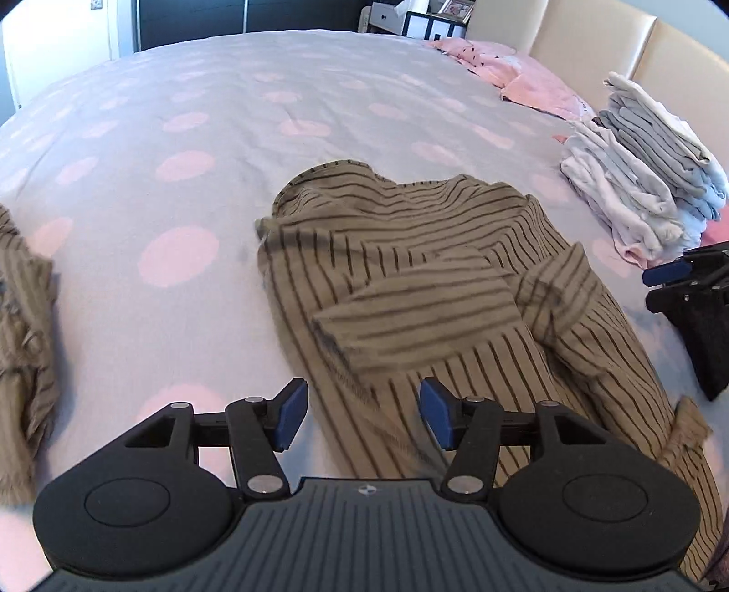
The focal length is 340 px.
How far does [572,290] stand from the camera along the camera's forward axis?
0.808 feet

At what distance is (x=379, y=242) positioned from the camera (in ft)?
0.831

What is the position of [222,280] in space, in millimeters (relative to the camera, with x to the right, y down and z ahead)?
(-111, -19, 249)

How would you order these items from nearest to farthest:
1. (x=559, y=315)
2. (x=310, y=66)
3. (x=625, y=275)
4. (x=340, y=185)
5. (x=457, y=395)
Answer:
(x=457, y=395), (x=559, y=315), (x=340, y=185), (x=625, y=275), (x=310, y=66)

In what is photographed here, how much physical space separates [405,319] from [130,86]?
82.3 centimetres

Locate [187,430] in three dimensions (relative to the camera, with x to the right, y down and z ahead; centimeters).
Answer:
(-4.7, 3.3, 7.6)

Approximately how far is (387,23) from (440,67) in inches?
35.44

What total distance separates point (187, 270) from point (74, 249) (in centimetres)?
14.3

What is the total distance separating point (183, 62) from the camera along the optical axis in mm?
641

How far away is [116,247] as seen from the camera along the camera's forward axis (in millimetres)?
249

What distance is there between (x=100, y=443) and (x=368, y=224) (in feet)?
0.836

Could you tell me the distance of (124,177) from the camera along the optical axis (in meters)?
0.314

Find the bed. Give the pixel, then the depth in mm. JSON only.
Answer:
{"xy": [273, 114], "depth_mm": 446}

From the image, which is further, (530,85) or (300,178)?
(530,85)

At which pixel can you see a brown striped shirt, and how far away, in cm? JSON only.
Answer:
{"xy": [455, 290], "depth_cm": 22.7}

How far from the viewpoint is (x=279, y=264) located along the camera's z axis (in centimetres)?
22.5

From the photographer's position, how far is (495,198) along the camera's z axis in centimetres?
32.2

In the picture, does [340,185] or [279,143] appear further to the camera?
[279,143]

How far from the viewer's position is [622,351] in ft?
0.729

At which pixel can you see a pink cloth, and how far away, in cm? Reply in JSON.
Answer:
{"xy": [514, 72], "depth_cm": 80.0}
